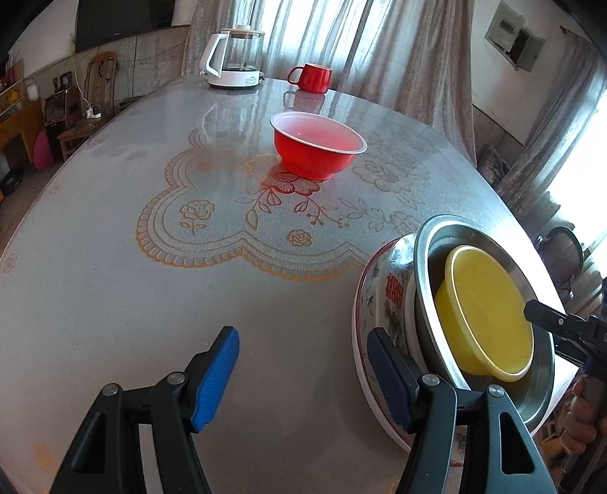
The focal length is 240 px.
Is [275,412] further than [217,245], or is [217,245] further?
[217,245]

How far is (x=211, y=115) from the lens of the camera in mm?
343

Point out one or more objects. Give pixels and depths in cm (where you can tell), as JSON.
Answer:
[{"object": "steel bowl", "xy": [426, 243], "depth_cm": 13.3}, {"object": "patterned plate", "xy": [379, 290], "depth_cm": 13.9}, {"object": "yellow bowl", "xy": [489, 306], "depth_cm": 16.2}, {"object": "red mug", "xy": [310, 76], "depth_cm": 54.7}, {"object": "red bowl", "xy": [318, 157], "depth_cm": 22.7}, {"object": "glass kettle", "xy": [234, 58]}]

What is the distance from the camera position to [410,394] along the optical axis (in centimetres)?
6.3

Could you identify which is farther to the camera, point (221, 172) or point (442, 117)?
point (442, 117)

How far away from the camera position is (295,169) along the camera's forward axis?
0.259 m

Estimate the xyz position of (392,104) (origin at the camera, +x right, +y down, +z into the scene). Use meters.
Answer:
(0.658, -1.075, 1.496)

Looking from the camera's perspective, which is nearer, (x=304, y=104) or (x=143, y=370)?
(x=143, y=370)

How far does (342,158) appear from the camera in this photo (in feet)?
0.756

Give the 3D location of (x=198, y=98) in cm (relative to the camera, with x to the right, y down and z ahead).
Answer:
(-21.5, -31.4, 40.0)

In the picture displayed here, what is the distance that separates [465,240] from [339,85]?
70.29 inches

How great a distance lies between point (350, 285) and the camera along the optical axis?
183mm

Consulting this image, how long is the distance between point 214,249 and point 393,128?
22.08 inches

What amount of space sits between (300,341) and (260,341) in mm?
25

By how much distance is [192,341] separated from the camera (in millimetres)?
126

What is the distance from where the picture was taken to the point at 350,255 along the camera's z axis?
204 millimetres

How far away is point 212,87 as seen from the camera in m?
0.471
